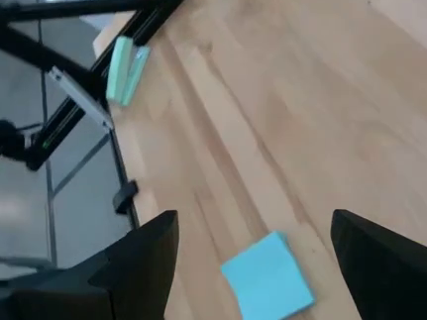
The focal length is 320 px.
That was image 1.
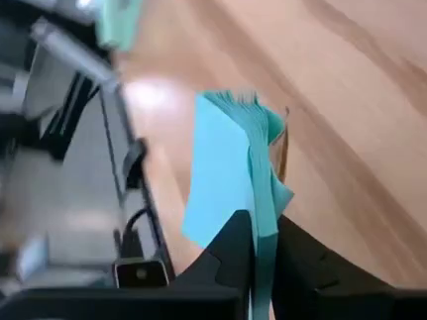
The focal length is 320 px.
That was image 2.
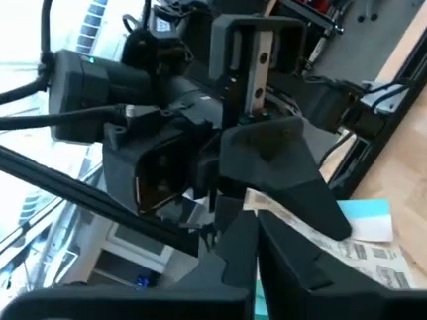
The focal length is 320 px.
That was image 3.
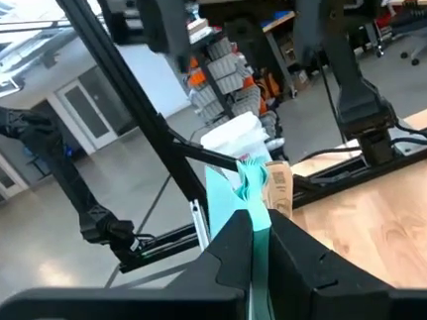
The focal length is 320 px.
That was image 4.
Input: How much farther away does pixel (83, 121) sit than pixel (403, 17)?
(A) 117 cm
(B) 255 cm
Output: B
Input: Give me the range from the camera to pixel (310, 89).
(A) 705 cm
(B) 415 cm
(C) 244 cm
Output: B
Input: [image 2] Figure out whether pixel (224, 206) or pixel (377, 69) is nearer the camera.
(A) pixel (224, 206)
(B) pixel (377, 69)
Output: A
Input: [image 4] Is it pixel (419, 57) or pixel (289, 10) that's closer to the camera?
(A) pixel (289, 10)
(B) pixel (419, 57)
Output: A
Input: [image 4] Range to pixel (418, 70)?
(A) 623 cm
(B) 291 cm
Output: B
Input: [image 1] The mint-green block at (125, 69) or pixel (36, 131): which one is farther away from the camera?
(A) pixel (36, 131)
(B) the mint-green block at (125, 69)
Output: A
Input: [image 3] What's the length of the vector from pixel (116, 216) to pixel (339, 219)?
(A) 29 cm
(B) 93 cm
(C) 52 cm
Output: C
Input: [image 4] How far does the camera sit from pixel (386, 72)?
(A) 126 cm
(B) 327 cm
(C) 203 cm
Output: B
